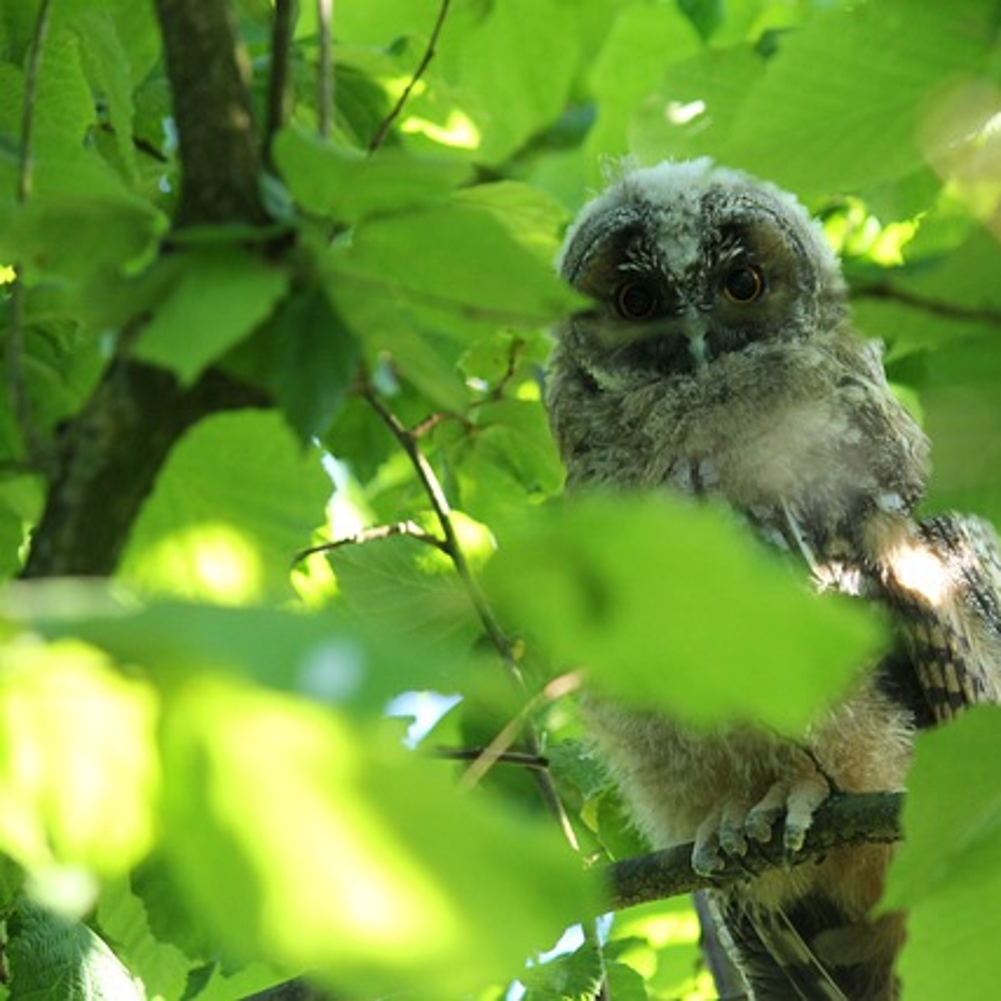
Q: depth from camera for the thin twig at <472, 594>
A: About 30.2 in.
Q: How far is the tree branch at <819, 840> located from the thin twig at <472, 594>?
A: About 6.3 in.
